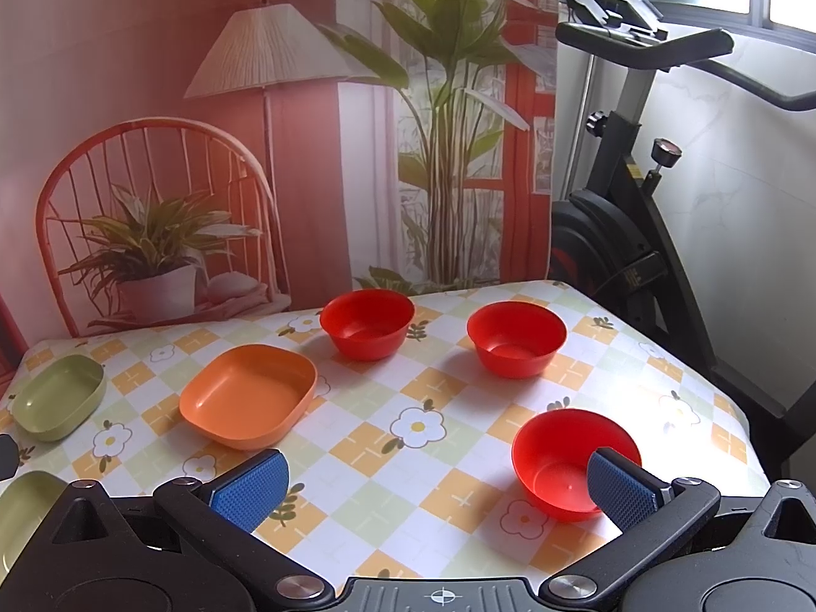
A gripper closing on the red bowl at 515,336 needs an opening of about 4.5 inches.
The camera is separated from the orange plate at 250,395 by 20.5 inches.
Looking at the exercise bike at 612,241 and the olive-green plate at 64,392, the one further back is the exercise bike.
